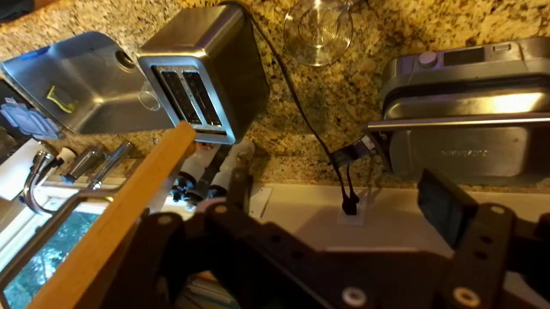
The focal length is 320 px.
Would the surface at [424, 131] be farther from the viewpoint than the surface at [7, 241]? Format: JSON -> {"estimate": false}
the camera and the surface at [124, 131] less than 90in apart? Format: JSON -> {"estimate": true}
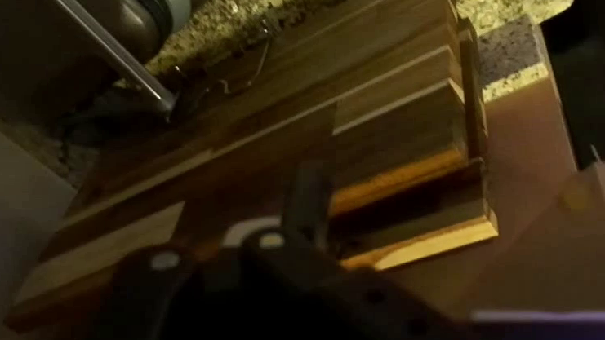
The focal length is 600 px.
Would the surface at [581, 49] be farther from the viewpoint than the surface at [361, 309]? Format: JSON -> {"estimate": true}
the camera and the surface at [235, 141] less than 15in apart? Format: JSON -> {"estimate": false}
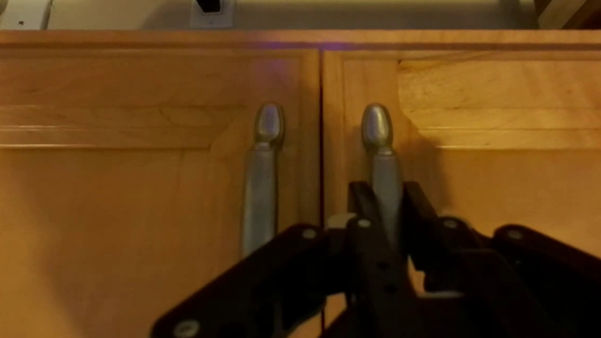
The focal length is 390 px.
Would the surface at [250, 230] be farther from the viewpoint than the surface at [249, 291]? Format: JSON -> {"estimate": true}
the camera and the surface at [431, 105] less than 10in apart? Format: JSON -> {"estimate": true}
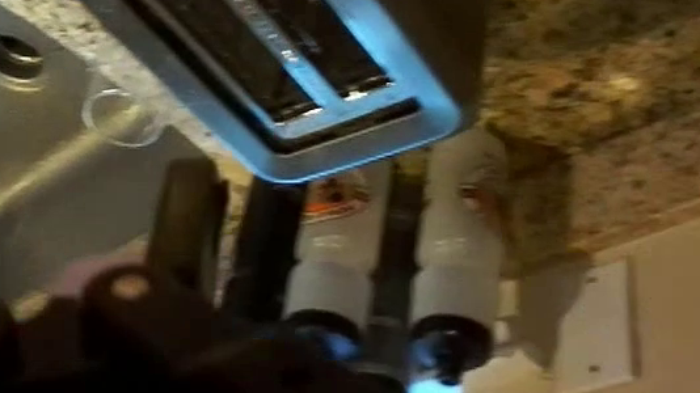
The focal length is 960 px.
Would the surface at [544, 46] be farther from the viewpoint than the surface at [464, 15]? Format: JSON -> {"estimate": true}
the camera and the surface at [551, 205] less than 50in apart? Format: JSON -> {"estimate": true}
